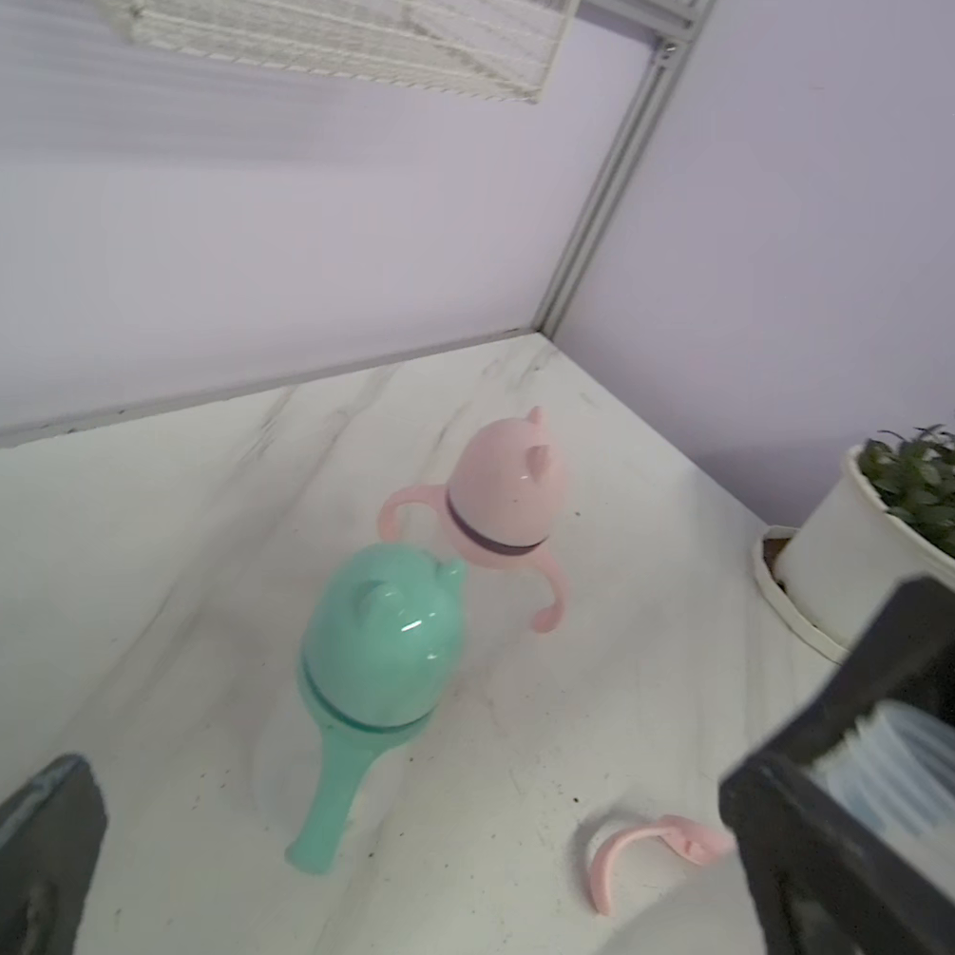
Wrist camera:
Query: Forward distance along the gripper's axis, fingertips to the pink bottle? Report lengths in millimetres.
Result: 247 millimeters.
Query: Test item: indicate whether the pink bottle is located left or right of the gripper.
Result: Right.
